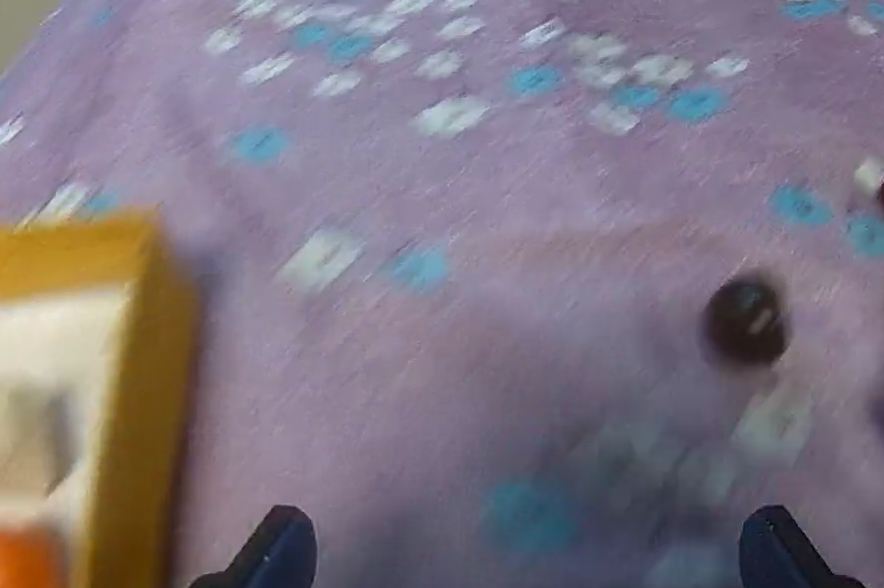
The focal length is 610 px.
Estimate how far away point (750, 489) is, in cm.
15.7
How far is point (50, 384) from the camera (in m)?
0.171
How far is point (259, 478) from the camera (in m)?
0.161
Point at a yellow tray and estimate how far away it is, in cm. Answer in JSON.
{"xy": [122, 249], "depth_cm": 17.0}
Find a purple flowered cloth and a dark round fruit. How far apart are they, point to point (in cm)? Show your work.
Purple flowered cloth: at (460, 146), depth ~ 22.8 cm
Dark round fruit: at (747, 330), depth ~ 16.4 cm
Offset across the image ~ 11.4 cm
Depth offset = 22.8 - 16.4 = 6.4 cm
Distance = sqrt(offset across the image**2 + depth offset**2) = sqrt(11.4**2 + 6.4**2) = 13.1 cm
